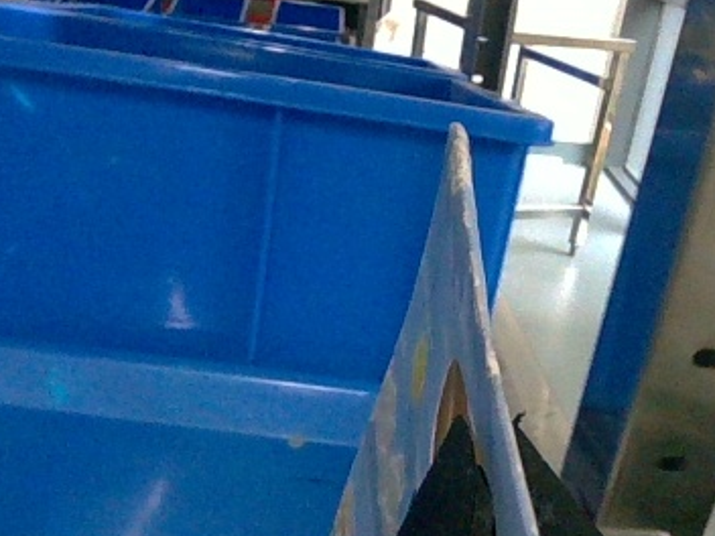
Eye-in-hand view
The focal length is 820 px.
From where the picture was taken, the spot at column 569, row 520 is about 7.6 centimeters away.
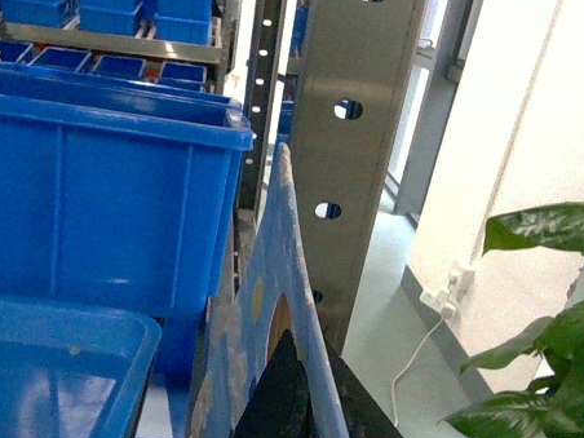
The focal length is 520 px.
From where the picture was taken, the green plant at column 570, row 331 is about 92.1 centimeters away.
